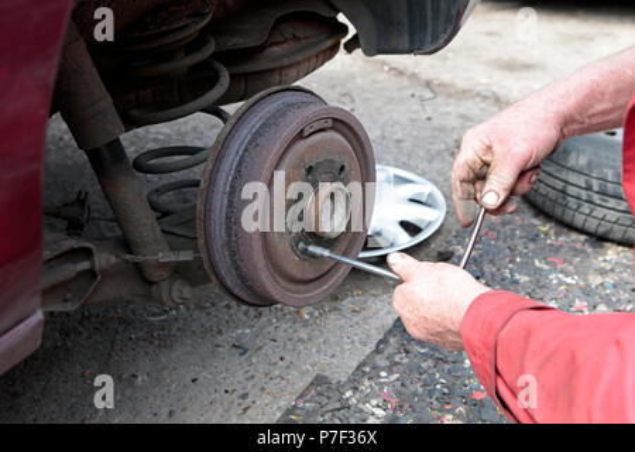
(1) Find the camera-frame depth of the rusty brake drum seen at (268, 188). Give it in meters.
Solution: 1.060
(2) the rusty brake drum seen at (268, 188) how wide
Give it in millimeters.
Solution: 250
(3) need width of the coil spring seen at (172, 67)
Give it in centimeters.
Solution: 12.4
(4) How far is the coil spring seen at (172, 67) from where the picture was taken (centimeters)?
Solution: 112.1
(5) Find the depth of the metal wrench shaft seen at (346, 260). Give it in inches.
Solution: 42.5
